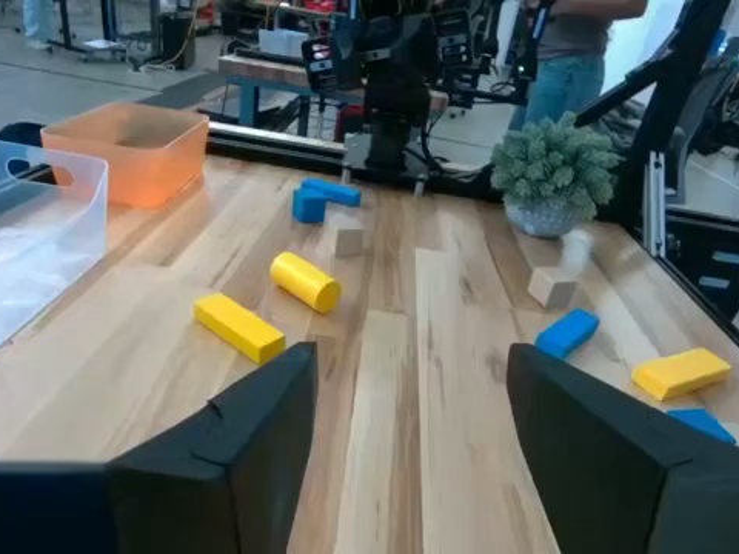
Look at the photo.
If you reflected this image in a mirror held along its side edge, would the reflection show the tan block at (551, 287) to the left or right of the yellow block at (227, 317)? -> left
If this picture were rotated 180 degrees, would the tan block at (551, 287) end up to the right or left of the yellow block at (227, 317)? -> left
